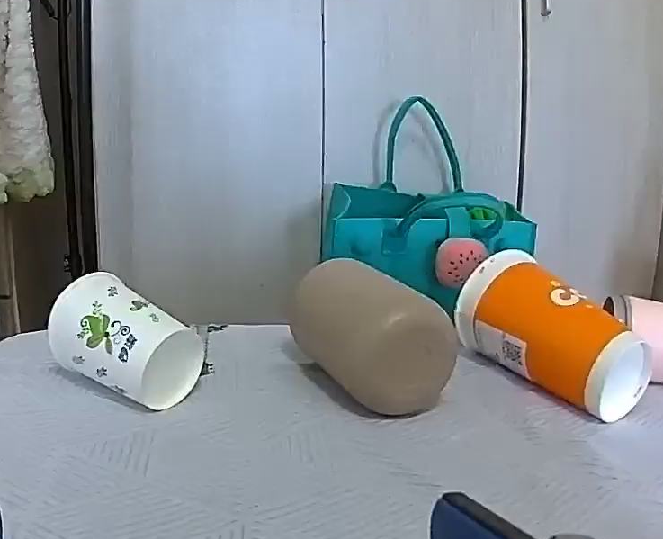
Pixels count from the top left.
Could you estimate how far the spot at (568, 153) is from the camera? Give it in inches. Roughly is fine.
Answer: 44 in.
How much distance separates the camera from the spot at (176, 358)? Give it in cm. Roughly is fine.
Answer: 38 cm.
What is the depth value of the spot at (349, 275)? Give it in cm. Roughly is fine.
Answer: 43 cm.
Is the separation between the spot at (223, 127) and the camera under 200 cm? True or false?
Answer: True.
